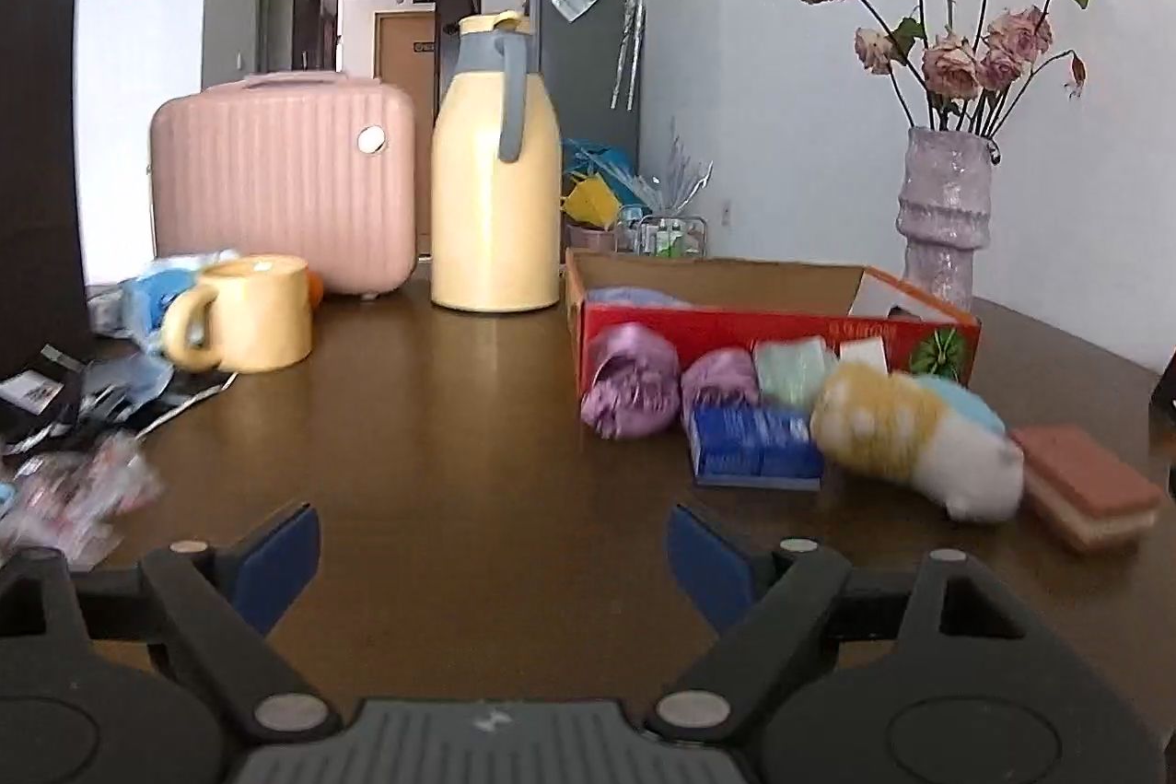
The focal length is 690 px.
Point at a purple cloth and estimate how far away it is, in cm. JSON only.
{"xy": [635, 384], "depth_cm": 41.6}
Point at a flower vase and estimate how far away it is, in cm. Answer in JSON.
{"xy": [948, 168], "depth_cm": 71.8}
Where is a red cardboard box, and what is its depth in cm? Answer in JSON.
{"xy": [926, 338], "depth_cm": 45.2}
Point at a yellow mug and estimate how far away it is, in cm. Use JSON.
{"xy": [251, 305], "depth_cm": 51.4}
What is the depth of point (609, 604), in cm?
26.8
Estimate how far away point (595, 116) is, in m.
3.225
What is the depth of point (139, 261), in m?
2.794
